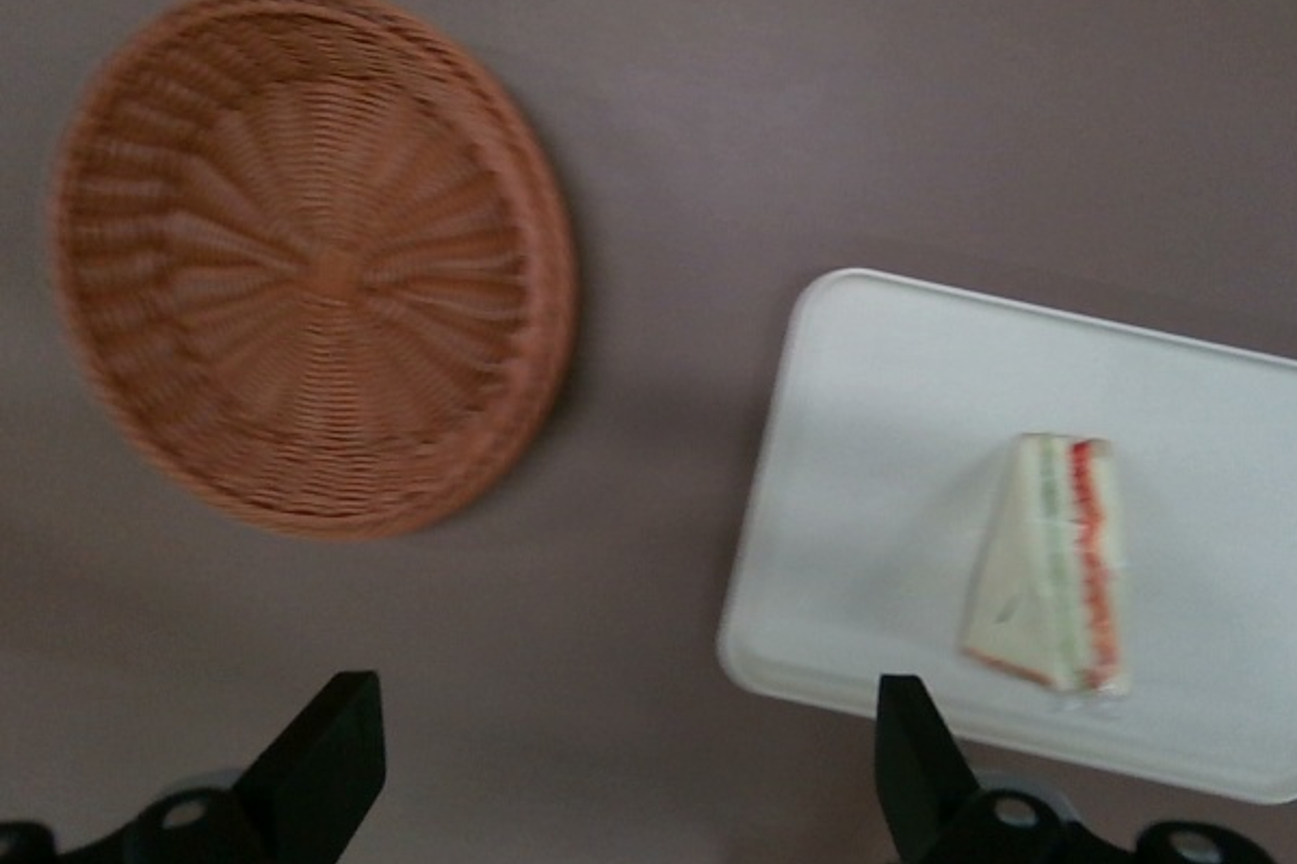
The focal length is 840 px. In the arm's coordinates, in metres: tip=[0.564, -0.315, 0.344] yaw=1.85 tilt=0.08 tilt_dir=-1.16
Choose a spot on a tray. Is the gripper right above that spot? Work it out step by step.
Tray: pixel (910, 470)
Going straight down, the gripper lands at: (722, 403)
Gap right in the picture ≈ 0.110 m
Gap up in the picture ≈ -0.040 m
Picture right, in the arm's axes = (cos(yaw), sin(yaw)) = (cos(1.85), sin(1.85)) = (-0.276, 0.961)
Picture up, in the arm's axes = (-sin(yaw), cos(yaw)) = (-0.961, -0.276)
Move = gap right × picture right + gap up × picture up = 0.110 × (-0.276, 0.961) + (-0.040) × (-0.961, -0.276) = (0.008, 0.117) m
New position = tip + move = (0.564, -0.315) + (0.008, 0.117) = (0.572, -0.198) m
Length of the move = √(0.008² + 0.117²) = 0.117 m
Lined up (within 0.02 m)? 0.117 ≥ 0.02, so no
